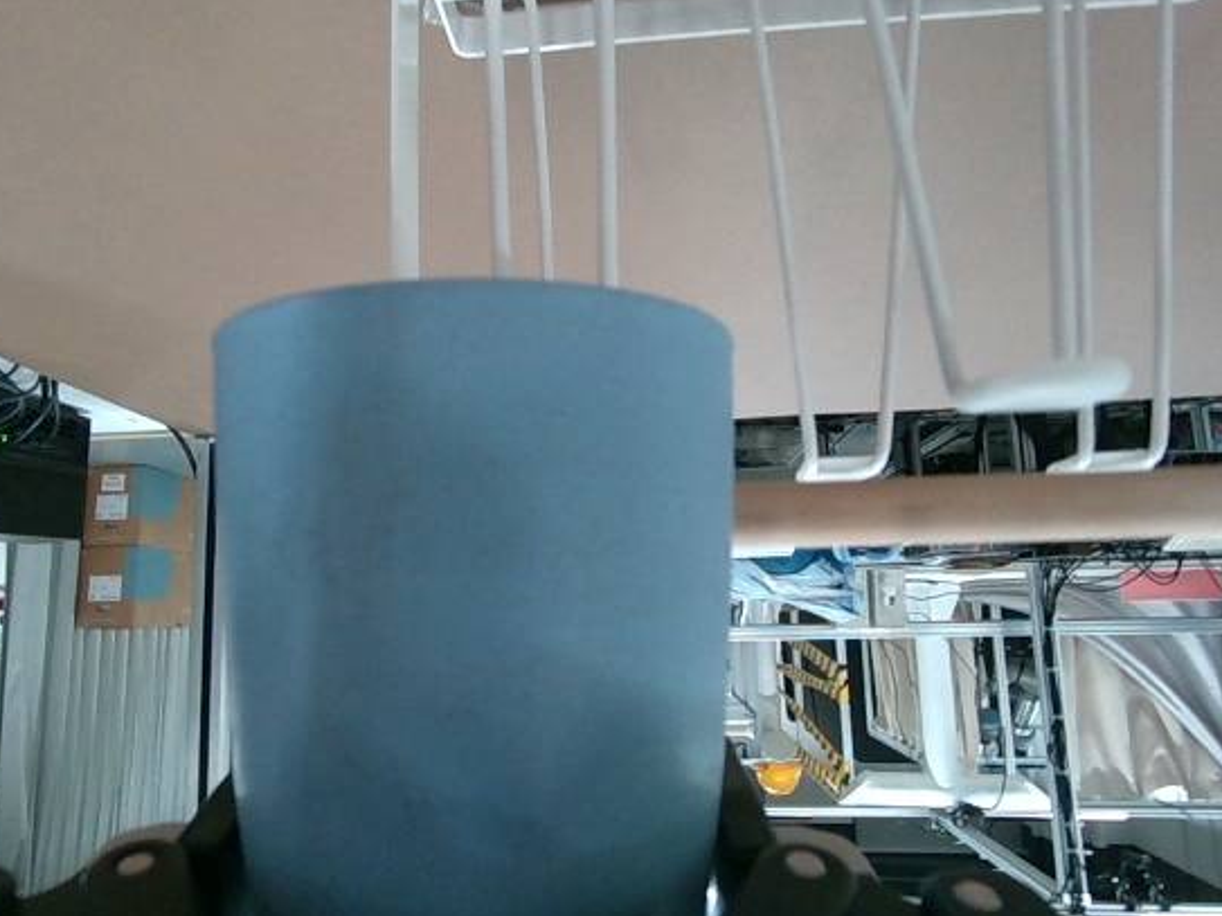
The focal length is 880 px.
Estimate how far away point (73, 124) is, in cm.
33.9
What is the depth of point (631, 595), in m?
0.11
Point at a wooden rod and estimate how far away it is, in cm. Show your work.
Position in the image: (993, 509)
Opposite edges: (997, 476), (999, 544)
Apparent size = √((999 − 997)² + (544 − 476)²) = 68 px
Actual size ≈ 1.3 cm
Distance = focal length × actual size ÷ apparent size = 880 × 1.3 ÷ 68 = 16.8 cm
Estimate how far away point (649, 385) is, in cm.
10.5
